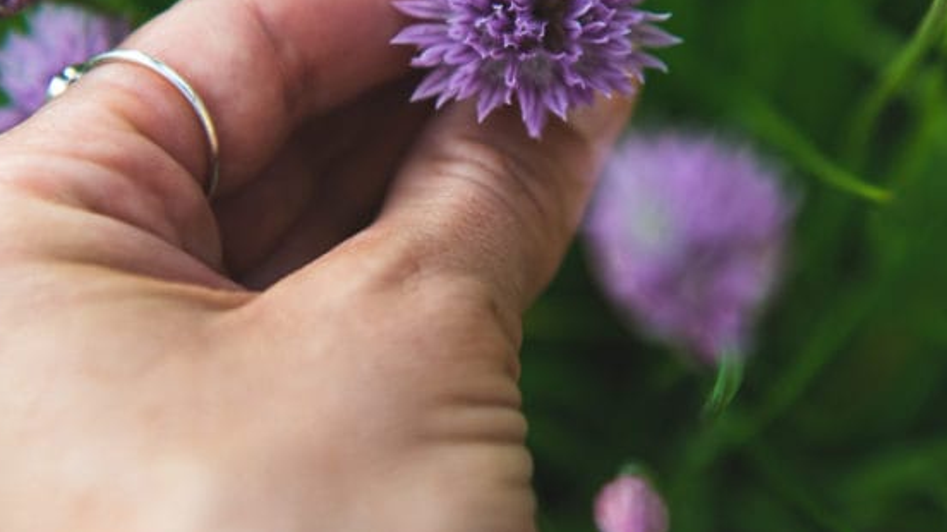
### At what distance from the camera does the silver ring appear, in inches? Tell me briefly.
Approximately 7.8 inches.

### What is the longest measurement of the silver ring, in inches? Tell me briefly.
Best guess, 0.7 inches.

